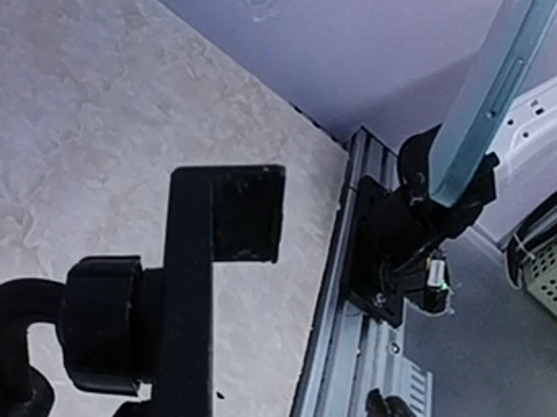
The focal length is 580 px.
* **far object the spot at pixel (508, 358) vs the spot at pixel (441, 388):** The spot at pixel (508, 358)
* **the spot at pixel (187, 318) depth (from camera):** 94 mm
* **depth at the spot at pixel (139, 188):** 427 mm
* **the spot at pixel (363, 20) camera depth:** 676 mm
